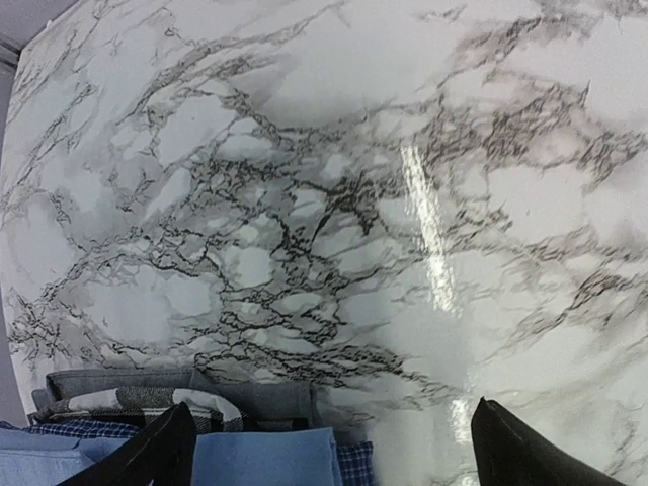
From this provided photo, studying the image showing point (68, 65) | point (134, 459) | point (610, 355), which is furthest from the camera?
point (68, 65)

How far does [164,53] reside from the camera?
0.667 ft

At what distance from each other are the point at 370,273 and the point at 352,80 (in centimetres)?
10.7

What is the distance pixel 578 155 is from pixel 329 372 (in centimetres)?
18.0

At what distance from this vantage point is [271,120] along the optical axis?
0.182 metres

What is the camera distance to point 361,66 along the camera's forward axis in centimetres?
17.5

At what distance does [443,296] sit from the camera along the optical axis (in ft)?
0.525

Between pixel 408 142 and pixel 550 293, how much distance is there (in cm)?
10.8

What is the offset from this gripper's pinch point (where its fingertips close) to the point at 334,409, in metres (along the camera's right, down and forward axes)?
(0.001, 0.030, 0.073)

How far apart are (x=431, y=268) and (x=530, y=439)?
4.12 inches

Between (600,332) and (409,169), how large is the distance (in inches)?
5.47

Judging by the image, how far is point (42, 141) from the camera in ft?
0.744

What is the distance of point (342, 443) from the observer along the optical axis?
16.4cm

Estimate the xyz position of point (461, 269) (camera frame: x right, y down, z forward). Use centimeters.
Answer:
(6.4, 1.0, 15.9)

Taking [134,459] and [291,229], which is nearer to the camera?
[134,459]

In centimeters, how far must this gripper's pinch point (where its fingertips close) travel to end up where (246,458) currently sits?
6.1

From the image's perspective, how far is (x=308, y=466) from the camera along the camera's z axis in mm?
121

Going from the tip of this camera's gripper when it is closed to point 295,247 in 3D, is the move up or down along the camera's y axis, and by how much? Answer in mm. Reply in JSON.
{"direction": "up", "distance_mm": 54}

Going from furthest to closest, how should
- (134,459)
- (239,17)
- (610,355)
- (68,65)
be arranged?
(68,65)
(239,17)
(610,355)
(134,459)

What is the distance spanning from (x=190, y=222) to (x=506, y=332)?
18.3 centimetres

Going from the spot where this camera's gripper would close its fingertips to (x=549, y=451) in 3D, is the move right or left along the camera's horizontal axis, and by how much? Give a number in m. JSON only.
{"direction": "right", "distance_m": 0.049}

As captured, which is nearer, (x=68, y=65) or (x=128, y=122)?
(x=128, y=122)

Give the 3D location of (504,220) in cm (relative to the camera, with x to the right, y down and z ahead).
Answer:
(8.8, -1.5, 15.6)

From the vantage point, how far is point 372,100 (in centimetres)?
17.3

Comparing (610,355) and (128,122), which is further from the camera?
(128,122)

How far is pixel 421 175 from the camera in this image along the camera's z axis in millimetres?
166

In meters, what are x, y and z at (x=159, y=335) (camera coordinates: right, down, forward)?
(-0.105, 0.053, 0.188)
